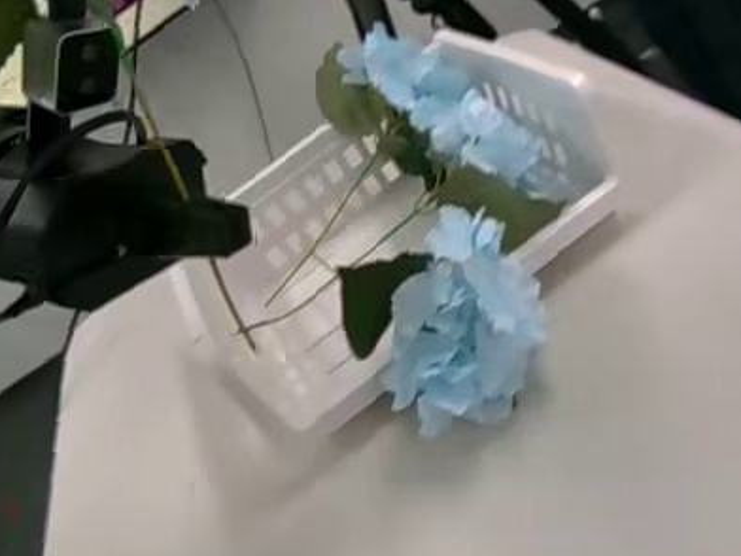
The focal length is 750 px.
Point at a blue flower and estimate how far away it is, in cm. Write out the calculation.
Location: (471, 330)
Edges: (419, 424), (500, 251)
Span in pixels = sqrt((500 - 419)^2 + (424 - 251)^2) = 191 px
Real span ≈ 13.0 cm
Depth = focal length * real span / span in pixels = 750 * 13.0 / 191 = 51.0 cm
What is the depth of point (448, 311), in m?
0.495
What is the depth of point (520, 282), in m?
0.507
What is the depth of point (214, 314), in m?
0.679
